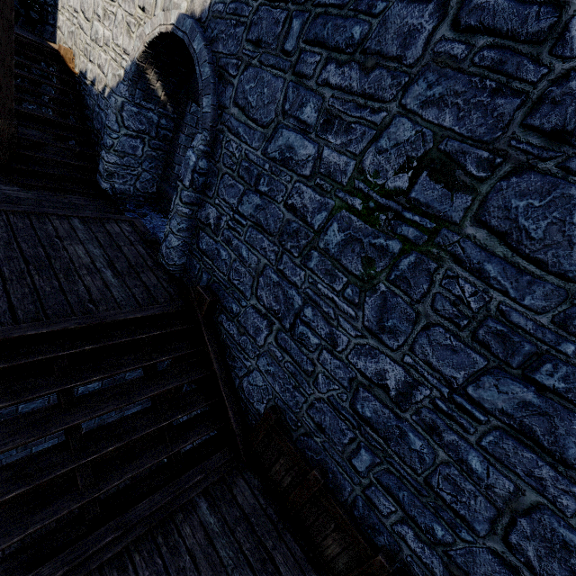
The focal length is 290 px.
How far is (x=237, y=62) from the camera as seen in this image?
397cm

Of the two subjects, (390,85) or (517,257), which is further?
(390,85)

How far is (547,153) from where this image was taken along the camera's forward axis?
6.84 ft

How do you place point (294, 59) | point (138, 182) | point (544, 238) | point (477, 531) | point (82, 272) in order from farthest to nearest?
point (138, 182) > point (82, 272) > point (294, 59) > point (477, 531) > point (544, 238)

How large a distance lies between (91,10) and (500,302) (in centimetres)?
1033

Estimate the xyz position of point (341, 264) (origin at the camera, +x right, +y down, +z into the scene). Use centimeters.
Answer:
(60, -27, 323)

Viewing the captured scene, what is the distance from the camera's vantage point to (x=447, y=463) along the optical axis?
8.89ft

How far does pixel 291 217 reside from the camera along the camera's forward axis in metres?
3.62

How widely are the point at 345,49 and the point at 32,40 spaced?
8878 mm

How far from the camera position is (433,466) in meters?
2.79

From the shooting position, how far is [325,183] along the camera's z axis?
3.27 m

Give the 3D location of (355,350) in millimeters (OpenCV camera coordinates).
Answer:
(750, 699, 3221)

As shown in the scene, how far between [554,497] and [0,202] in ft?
27.3

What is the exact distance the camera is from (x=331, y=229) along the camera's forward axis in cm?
327

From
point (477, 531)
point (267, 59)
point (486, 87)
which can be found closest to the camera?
point (486, 87)

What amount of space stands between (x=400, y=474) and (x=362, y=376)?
1.05 metres

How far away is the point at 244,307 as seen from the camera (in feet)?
14.2

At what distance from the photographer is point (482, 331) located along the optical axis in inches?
95.9

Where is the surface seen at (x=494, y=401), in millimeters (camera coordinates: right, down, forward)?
(1743, 960, 2430)

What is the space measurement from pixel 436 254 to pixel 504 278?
0.55 metres

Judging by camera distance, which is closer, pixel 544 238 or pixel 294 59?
pixel 544 238

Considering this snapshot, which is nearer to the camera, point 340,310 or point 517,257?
point 517,257

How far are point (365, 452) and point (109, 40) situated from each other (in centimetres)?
933
